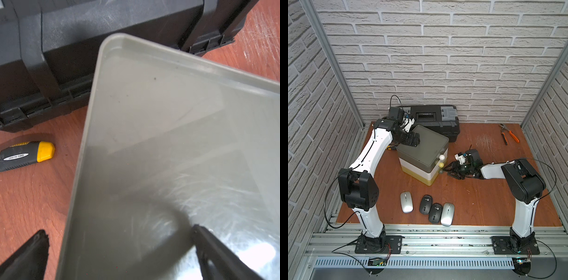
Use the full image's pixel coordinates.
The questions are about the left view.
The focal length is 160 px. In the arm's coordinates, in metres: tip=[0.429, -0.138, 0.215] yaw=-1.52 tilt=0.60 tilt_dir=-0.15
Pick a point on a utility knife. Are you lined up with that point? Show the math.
Utility knife: pixel (3, 159)
Where the gripper would land, going straight down: (122, 231)
Gap right in the picture ≈ -0.172 m
Gap up in the picture ≈ 0.045 m
Picture right, in the arm's axes = (cos(yaw), sin(yaw)) = (cos(-1.52), sin(-1.52)) = (0.051, -0.999)
Picture up, in the arm's axes = (-sin(yaw), cos(yaw)) = (0.999, 0.051)
Move = gap right · picture right + gap up · picture up = -0.172 · (0.051, -0.999) + 0.045 · (0.999, 0.051) = (0.036, 0.174) m
Target = tip + move = (0.429, -0.138) + (0.036, 0.174) = (0.465, 0.036) m
Distance to move = √(0.036² + 0.174²) = 0.178 m
Lined up (within 0.02 m)? 0.178 ≥ 0.02, so no
